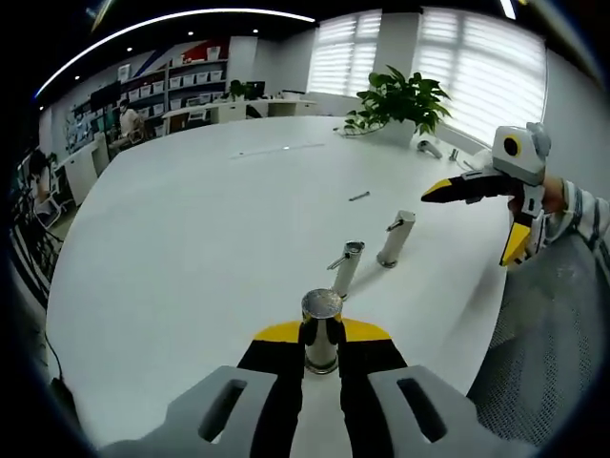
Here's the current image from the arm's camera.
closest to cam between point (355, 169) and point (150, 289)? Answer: Point (150, 289) is nearer the lens.
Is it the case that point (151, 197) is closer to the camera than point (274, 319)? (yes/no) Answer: No.
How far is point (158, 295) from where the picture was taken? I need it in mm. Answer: 146 mm, roughly.
